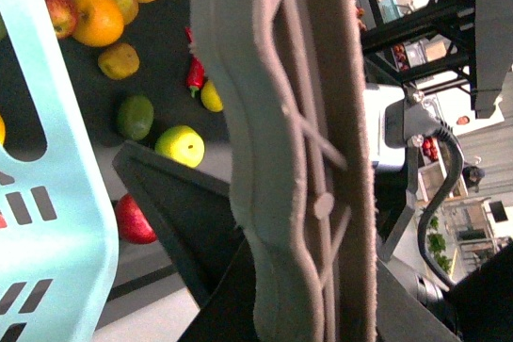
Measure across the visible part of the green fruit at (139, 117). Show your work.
Actual span ≈ 5.3 cm
Endpoints: (117, 117), (152, 117)
Span in the image = 152 - 117 = 35 px
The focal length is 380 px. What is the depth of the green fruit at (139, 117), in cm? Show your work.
Distance from the camera = focal length × actual span / span in the image = 380 × 5.3 / 35 = 57.5 cm
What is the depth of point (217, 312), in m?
0.06
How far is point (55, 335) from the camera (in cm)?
18.3
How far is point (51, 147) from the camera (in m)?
0.20
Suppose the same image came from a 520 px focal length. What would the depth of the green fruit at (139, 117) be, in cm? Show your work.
Distance from the camera = focal length × actual span / span in the image = 520 × 5.3 / 35 = 78.7 cm
